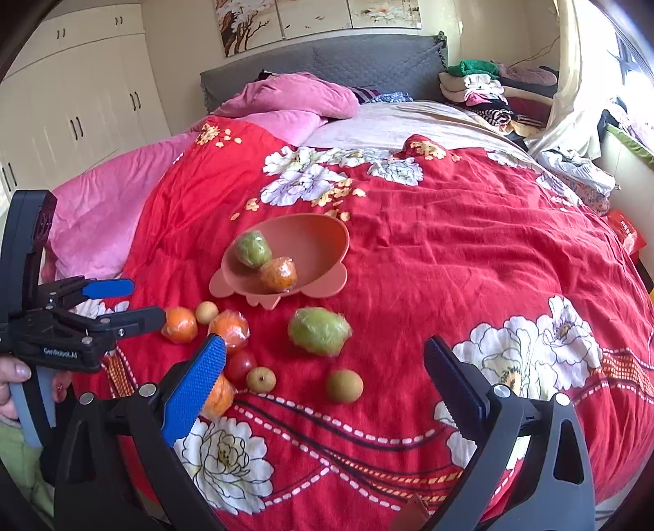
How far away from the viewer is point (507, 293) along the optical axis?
18.9 centimetres

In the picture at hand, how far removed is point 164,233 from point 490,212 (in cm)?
53.4

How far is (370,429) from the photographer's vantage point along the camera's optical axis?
0.151 m

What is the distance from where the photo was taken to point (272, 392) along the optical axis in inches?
7.27

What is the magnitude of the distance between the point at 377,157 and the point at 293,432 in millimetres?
548

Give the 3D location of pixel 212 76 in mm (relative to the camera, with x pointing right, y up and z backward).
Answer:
(-1006, 1739, -1594)

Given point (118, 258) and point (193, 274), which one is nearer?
point (193, 274)

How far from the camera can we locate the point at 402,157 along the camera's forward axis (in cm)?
49.0

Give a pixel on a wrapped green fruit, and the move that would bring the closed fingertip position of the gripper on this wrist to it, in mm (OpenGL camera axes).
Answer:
(320, 331), offset (-4, -11, -58)

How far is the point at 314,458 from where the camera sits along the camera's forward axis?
0.138m

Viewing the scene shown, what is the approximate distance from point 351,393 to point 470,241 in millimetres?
214

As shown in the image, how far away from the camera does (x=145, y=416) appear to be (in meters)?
0.051

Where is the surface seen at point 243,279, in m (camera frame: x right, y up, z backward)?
(-0.093, -0.012, -0.278)

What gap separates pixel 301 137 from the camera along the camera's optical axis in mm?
719

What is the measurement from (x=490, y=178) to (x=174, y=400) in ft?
1.717

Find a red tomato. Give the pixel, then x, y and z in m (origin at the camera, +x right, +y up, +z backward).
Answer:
(240, 364), at (-0.071, -0.082, -0.195)

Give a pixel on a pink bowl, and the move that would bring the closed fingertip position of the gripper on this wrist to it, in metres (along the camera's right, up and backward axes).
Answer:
(319, 241), offset (-0.007, 0.069, -0.172)

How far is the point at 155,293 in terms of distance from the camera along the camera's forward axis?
278 mm

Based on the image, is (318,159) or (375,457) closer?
(375,457)

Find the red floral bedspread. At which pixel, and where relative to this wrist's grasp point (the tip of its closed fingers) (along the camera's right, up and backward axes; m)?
[450, 253], offset (0.138, 0.053, -0.123)

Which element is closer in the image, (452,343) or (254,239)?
(452,343)
